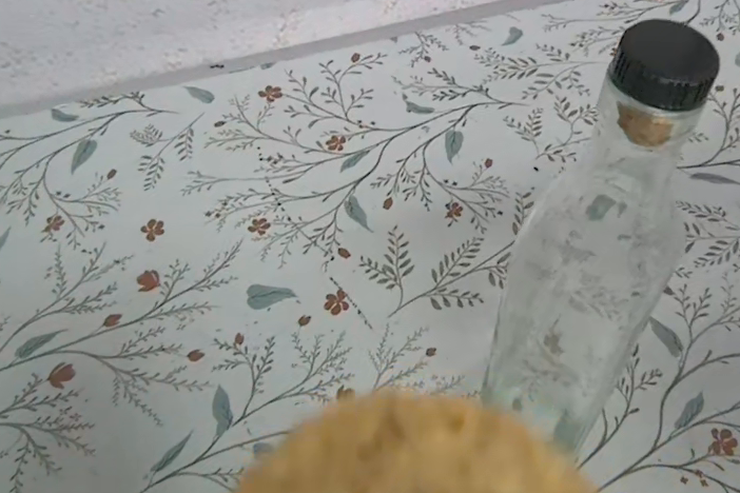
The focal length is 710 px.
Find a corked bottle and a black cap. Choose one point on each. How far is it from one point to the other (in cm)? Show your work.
Corked bottle: pixel (600, 238), depth ≈ 26.0 cm
Black cap: pixel (663, 67), depth ≈ 21.0 cm
Offset in the image plane ≈ 5.1 cm
Depth offset = 26.0 - 21.0 = 5.0 cm
Straight-line distance = √(offset in the image plane² + depth offset²) = √(5.1² + 5.0²) = 7.1 cm
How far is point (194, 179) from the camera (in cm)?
52.0
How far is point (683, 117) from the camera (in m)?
0.218
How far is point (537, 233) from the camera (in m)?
0.274
